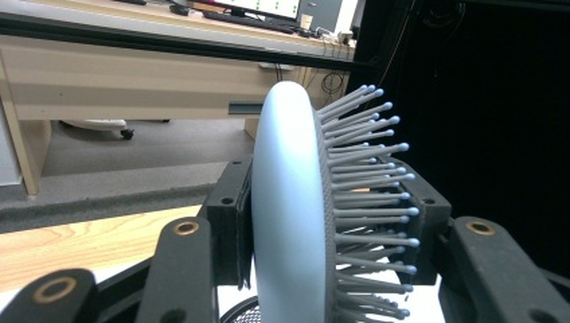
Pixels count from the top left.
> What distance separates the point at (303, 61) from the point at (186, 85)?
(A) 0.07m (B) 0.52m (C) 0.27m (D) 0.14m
(B) 0.52m
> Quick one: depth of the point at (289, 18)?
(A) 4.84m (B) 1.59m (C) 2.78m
(B) 1.59m
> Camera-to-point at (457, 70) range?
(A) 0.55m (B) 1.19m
(B) 1.19m
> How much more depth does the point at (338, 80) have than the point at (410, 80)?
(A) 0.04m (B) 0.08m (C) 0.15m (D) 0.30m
(D) 0.30m
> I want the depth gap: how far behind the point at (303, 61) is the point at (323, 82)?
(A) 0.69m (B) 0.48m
(B) 0.48m
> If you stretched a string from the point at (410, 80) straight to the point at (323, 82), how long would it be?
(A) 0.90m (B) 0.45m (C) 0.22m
(B) 0.45m
